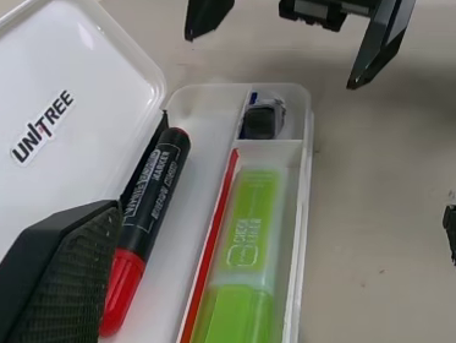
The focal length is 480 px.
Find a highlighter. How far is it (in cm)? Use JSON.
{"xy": [232, 332], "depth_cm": 17.3}
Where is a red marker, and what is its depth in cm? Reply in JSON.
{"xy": [153, 189], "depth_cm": 22.7}
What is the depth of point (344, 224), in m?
0.23
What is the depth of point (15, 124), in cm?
20.6
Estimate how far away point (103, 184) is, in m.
0.23
